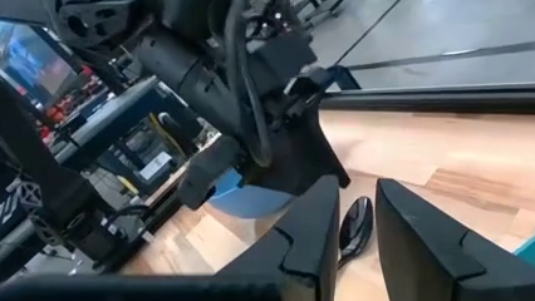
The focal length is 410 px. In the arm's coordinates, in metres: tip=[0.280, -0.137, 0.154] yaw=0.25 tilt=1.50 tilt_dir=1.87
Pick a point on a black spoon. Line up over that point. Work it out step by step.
Black spoon: at (358, 221)
Spot straight below the gripper: below the image
Error right in the image ≈ -0.074 m
Error up in the image ≈ 0.190 m
Image right, in the arm's axes = (cos(yaw), sin(yaw)) = (cos(0.25), sin(0.25)) = (0.969, 0.247)
Image up, in the arm's axes = (-sin(yaw), cos(yaw)) = (-0.247, 0.969)
Move = error right × image right + error up × image up = -0.074 × (0.969, 0.247) + 0.190 × (-0.247, 0.969) = (-0.119, 0.166) m
Goal = tip + move = (0.280, -0.137) + (-0.119, 0.166) = (0.161, 0.029) m
Distance to move = √((-0.119)² + 0.166²) = 0.204 m
Lined up before the move (within 0.02 m)? 0.204 ≥ 0.02, so no
